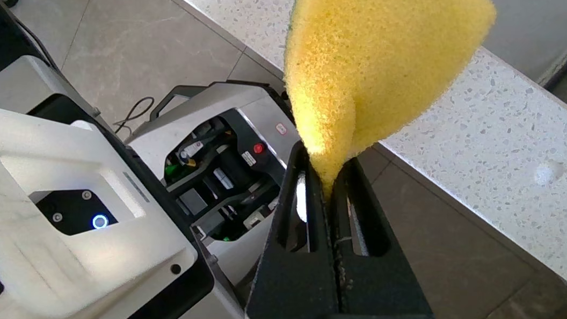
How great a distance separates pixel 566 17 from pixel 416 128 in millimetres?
298

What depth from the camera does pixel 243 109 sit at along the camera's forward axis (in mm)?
1110

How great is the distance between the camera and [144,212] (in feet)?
1.17

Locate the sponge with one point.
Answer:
(373, 60)

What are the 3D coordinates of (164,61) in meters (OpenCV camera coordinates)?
(-0.556, -0.449, 1.591)

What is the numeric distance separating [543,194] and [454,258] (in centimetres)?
115.5

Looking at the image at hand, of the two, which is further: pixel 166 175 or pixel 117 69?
pixel 117 69

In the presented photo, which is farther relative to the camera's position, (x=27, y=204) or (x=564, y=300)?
(x=564, y=300)

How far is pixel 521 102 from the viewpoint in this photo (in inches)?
10.18

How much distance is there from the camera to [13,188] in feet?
0.64

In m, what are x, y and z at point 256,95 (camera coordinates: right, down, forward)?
(-0.089, -0.196, 1.075)

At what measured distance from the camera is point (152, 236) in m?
0.33

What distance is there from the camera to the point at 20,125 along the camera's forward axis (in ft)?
0.83

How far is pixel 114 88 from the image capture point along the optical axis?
5.566 feet

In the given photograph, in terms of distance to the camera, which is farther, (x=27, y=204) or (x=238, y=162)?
(x=238, y=162)

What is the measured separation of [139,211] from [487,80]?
1.117 ft

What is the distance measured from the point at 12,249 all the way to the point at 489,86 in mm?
321

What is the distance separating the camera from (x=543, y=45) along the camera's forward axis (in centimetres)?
41.8
